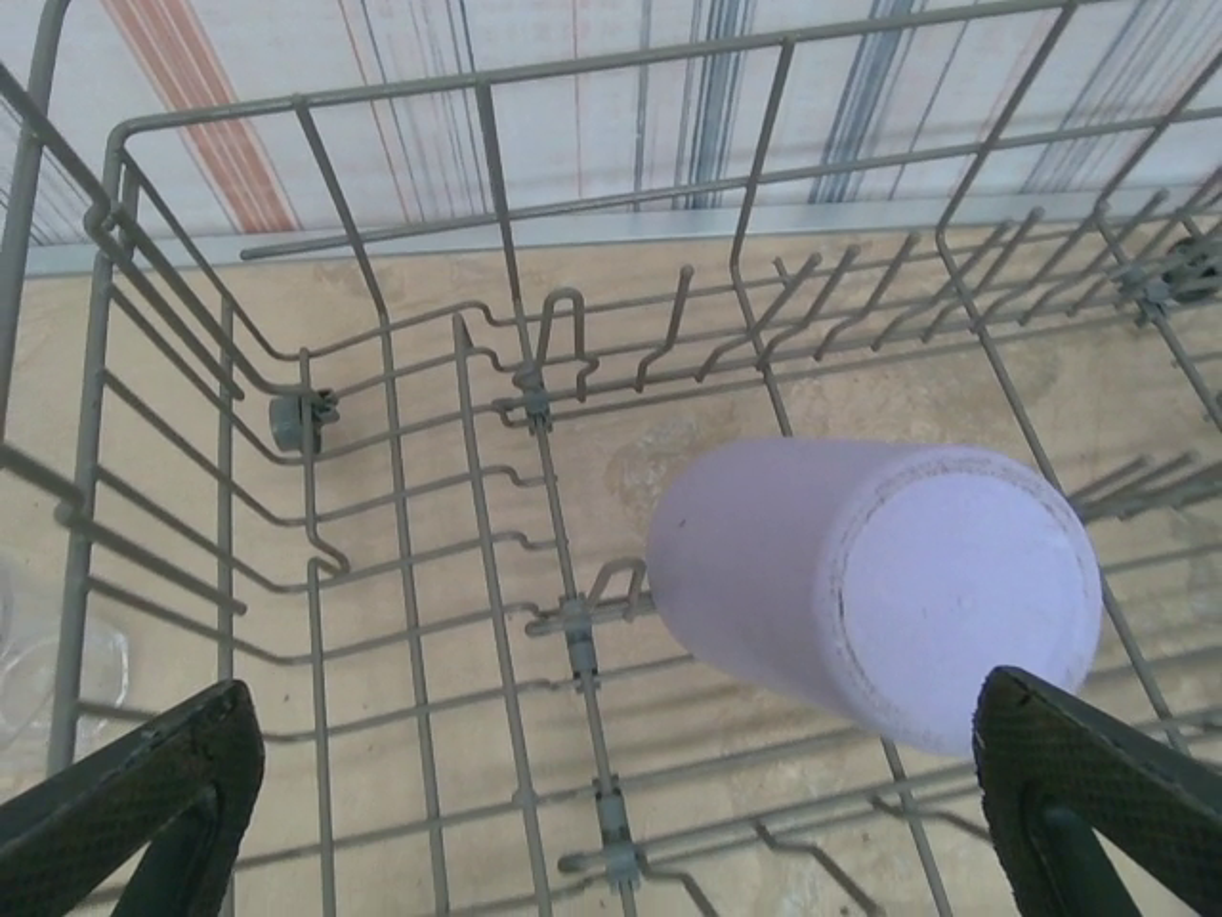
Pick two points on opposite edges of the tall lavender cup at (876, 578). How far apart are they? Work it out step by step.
Physical span: about 5.9 cm
Endpoints: (827, 707), (928, 445)
Span in the image = sqrt((928 - 827)^2 + (707 - 445)^2) = 281 px
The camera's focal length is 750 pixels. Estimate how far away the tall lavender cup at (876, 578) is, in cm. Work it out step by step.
Depth = focal length * physical span / span in the image = 750 * 5.9 / 281 = 15.7 cm
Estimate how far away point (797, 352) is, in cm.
35.3
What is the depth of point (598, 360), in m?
0.389
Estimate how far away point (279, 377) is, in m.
0.391
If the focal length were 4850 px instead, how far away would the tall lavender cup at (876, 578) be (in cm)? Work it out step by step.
Depth = focal length * physical span / span in the image = 4850 * 5.9 / 281 = 101.8 cm
